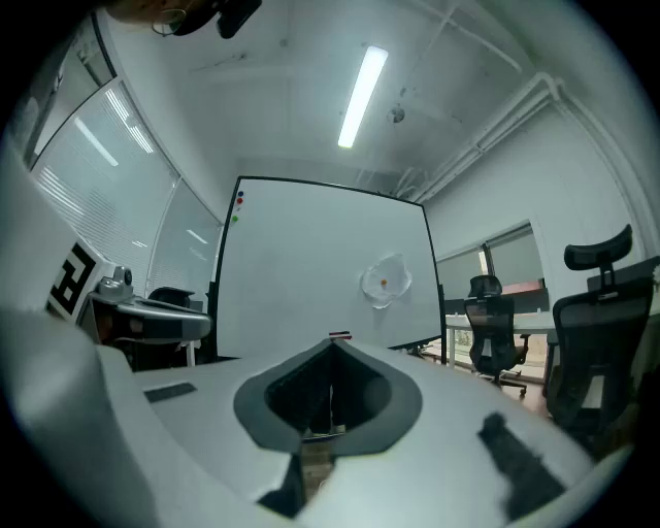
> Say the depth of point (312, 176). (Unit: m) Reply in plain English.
Estimated at 2.96 m.
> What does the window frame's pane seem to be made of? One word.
Glass
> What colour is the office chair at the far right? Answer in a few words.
Black
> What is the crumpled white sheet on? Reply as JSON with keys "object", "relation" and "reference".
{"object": "crumpled white sheet", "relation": "on", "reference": "whiteboard"}
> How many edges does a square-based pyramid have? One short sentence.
A square-based pyramid has eight edges.
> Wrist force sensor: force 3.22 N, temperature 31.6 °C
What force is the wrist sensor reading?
3.22 N
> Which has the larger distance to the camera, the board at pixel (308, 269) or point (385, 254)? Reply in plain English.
Looks like point (385, 254).
